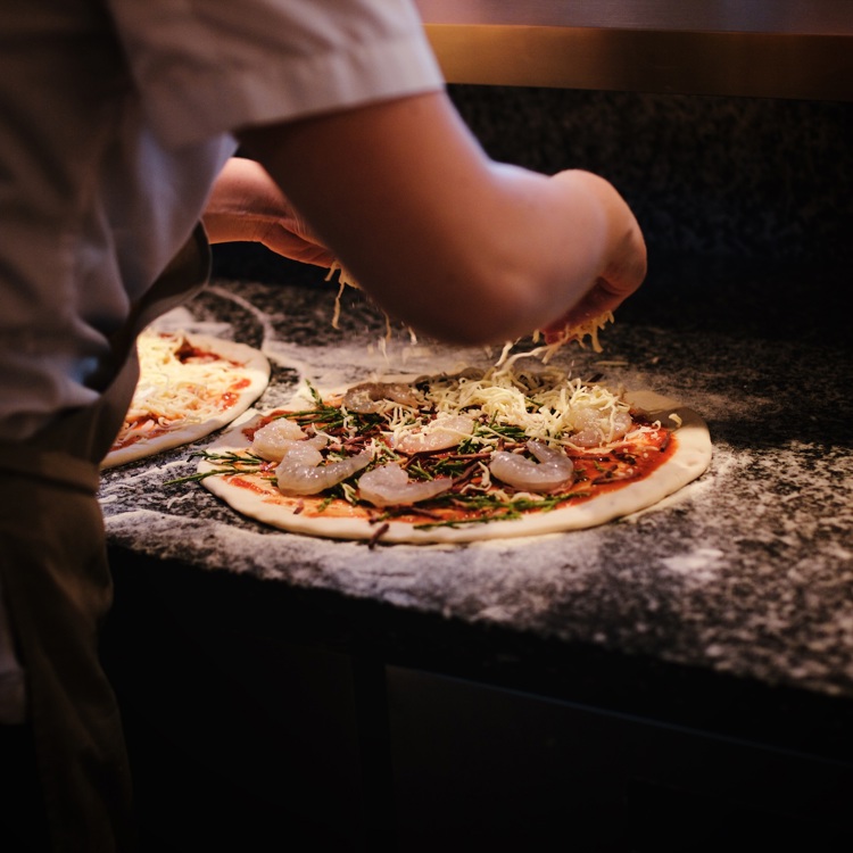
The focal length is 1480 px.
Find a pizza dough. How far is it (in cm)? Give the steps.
Pixel: (420, 528)
Endpoints: (192, 478), (706, 464)
Size in the image = sqrt((706 - 192)^2 + (478 - 464)^2) = 514 px
Real size: about 30.2 cm
Depth = focal length * real size / size in the image = 1480 * 30.2 / 514 = 87.0 cm
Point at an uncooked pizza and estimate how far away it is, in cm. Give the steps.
Pixel: (455, 457)
Endpoints: (196, 475), (710, 444)
Size in the image = sqrt((710 - 196)^2 + (475 - 444)^2) = 515 px
Real size: about 31.8 cm
Depth = focal length * real size / size in the image = 1480 * 31.8 / 515 = 91.4 cm
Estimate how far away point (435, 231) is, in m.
0.627
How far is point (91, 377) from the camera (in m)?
0.717
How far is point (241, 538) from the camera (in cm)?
84.9
